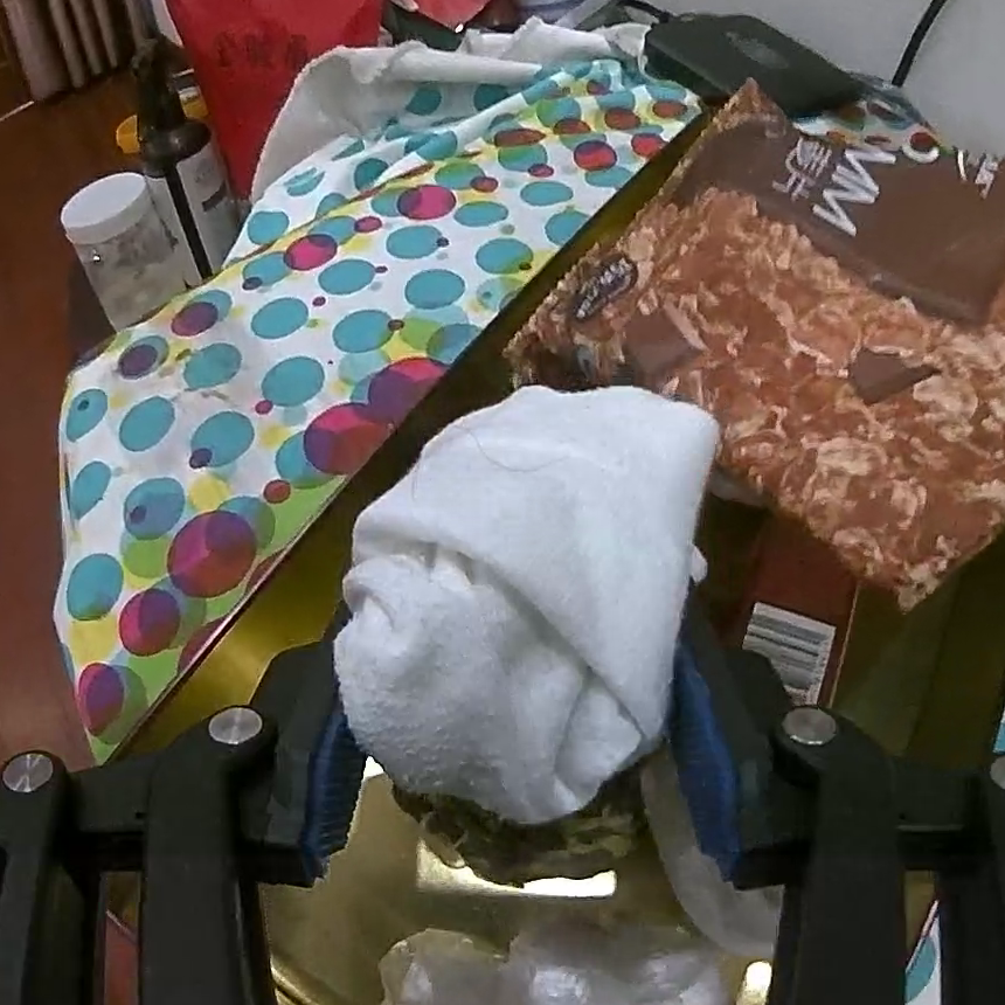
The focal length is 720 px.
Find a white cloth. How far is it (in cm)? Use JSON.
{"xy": [515, 584], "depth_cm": 8.7}
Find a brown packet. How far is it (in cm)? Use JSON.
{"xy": [885, 321], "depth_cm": 12.7}
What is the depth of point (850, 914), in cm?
4.7
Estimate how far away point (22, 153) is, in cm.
178.7
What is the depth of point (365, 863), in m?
0.151
